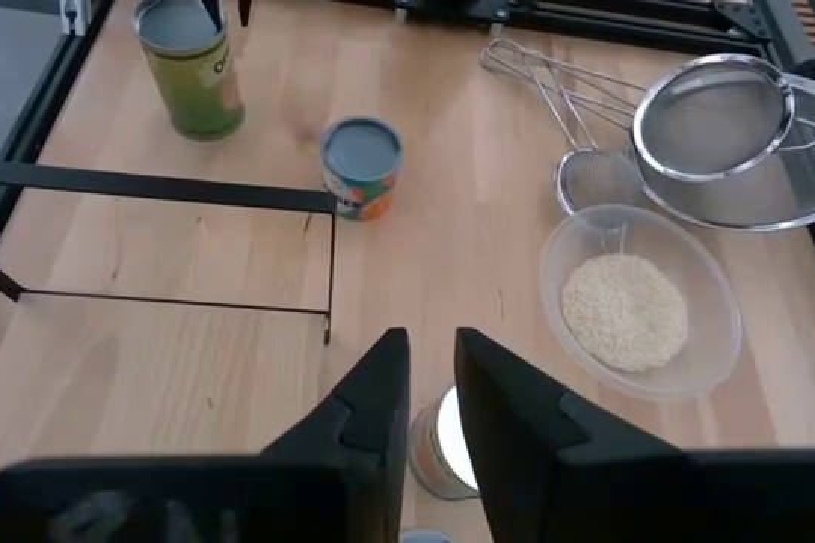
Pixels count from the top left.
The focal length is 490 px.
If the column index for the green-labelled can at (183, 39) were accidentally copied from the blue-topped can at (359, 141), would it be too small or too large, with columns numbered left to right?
Too large.
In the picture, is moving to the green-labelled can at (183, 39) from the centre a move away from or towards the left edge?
Towards.
